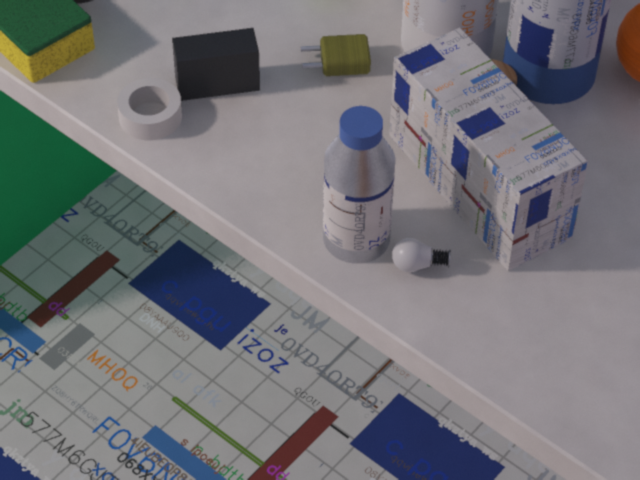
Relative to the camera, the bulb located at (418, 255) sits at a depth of 1.22 m.
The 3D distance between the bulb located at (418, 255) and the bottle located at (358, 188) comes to 0.08 m.
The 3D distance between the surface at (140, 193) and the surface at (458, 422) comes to 0.59 m.
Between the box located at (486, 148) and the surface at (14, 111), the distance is 1.12 m.
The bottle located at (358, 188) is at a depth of 1.17 m.
